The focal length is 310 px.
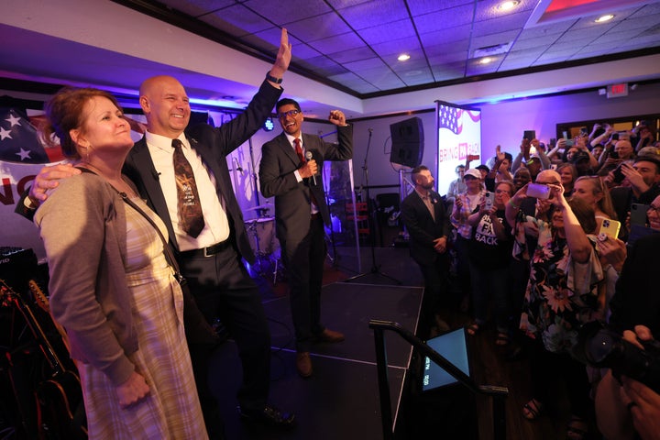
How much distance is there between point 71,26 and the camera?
2.23 m

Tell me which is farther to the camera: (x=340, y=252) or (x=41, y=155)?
(x=340, y=252)

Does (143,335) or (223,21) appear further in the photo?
(223,21)

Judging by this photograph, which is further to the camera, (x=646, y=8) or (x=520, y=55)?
(x=520, y=55)

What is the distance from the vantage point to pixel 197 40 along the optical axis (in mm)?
3359

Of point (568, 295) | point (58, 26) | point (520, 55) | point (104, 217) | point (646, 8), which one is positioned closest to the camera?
point (104, 217)

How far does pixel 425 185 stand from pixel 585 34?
421cm

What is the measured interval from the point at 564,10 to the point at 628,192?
2774mm

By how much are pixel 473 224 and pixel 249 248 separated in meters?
2.24

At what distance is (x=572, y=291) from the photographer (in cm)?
178

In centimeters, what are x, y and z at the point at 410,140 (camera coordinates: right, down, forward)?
(124, -123, 482)

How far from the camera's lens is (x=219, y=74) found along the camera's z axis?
3.66 m

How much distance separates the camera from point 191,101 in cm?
485

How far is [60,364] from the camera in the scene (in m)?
1.83

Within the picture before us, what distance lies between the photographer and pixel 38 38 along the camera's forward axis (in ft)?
7.11

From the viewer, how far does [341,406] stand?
201 centimetres

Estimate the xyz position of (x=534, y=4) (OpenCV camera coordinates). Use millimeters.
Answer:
(2454, -2586, 3734)

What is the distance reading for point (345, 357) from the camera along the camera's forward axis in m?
2.51

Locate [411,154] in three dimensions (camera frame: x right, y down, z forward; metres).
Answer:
(1.26, -1.02, 4.85)

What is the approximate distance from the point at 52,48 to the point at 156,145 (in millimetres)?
1752

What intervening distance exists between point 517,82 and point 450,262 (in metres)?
5.53

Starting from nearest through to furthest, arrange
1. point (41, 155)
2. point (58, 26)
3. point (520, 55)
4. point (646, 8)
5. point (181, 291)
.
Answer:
point (181, 291) < point (58, 26) < point (41, 155) < point (646, 8) < point (520, 55)

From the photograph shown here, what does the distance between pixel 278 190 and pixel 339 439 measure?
1.61 m
